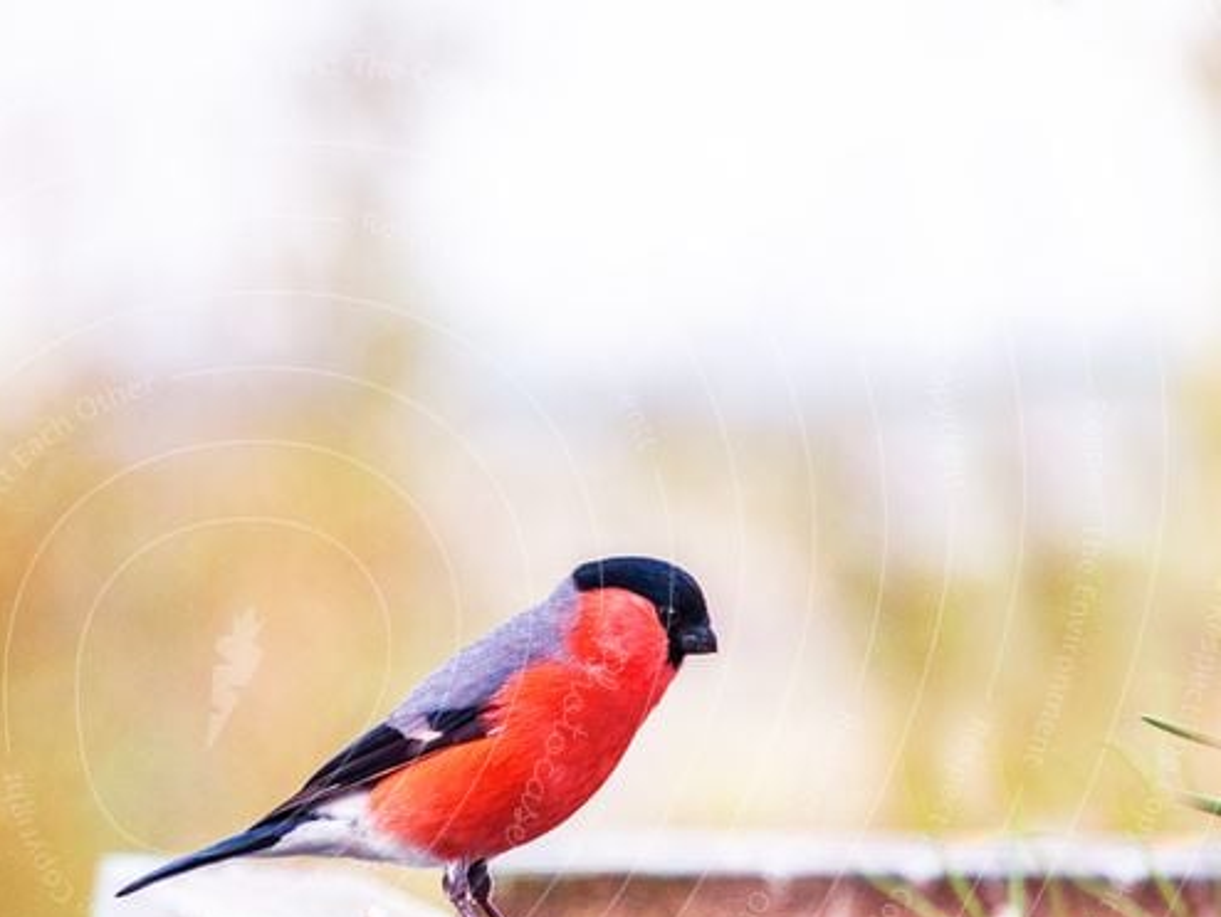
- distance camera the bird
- 69.6 centimetres
